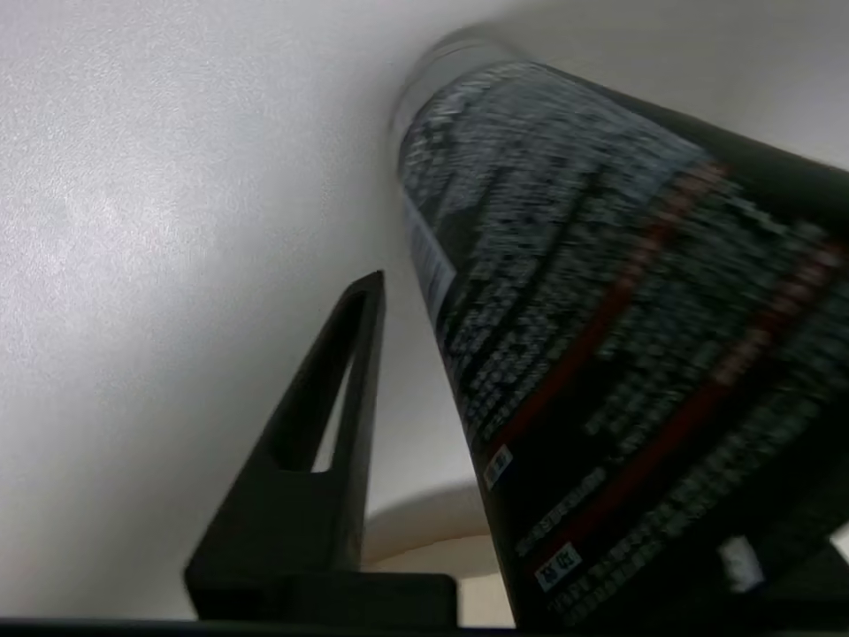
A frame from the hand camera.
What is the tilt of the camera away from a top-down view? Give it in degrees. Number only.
26
